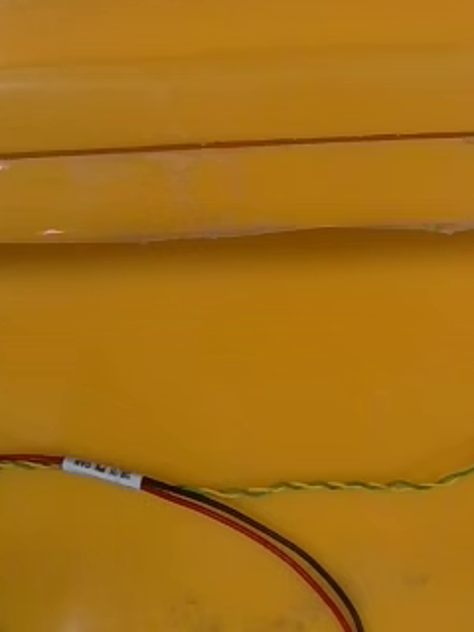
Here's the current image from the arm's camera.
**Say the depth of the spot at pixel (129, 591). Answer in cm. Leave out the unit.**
23.7

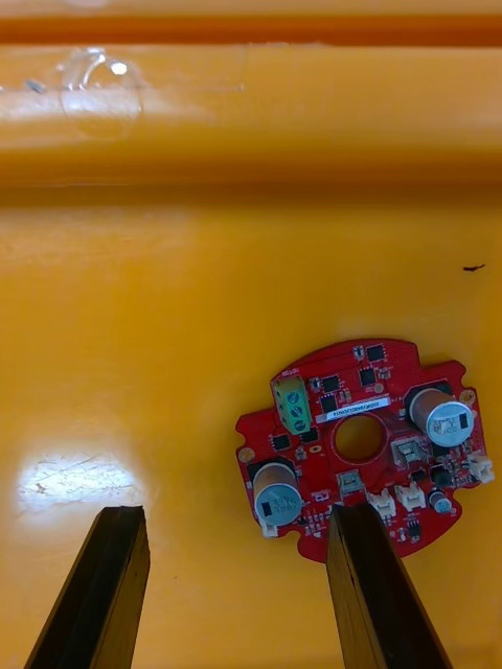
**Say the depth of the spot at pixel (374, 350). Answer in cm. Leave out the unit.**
14.7

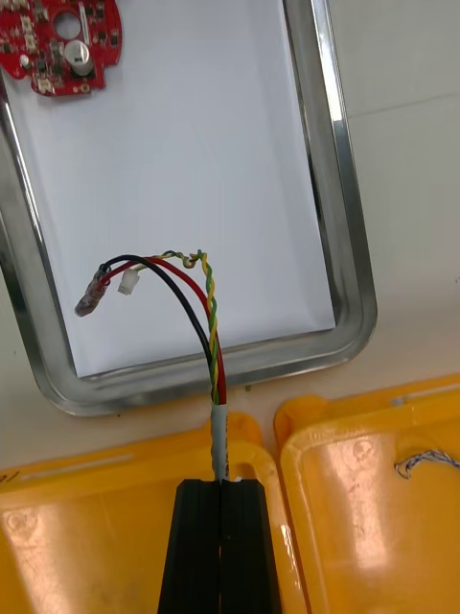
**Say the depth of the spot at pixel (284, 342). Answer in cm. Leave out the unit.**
29.8

